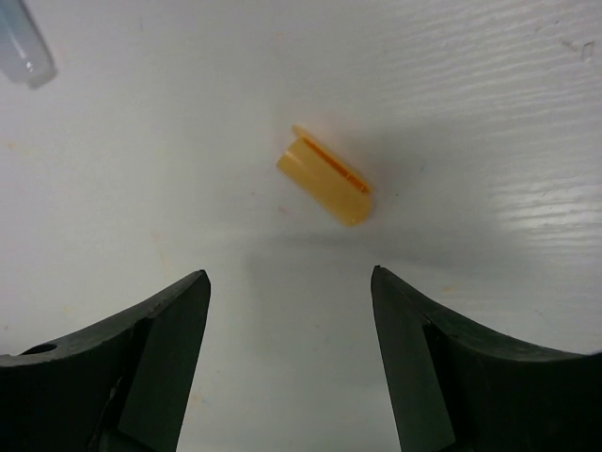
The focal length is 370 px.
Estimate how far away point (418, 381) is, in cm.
8.9
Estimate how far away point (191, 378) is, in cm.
12.5
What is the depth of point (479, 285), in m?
0.160
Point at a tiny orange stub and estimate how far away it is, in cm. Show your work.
Pixel: (324, 178)
Endpoints: (289, 146), (369, 214)
Span in the image = √((369 - 289)² + (214 - 146)²) = 105 px
True span ≈ 4.4 cm
Distance from the camera = focal length · true span / span in the image = 370 · 4.4 / 105 = 15.5 cm
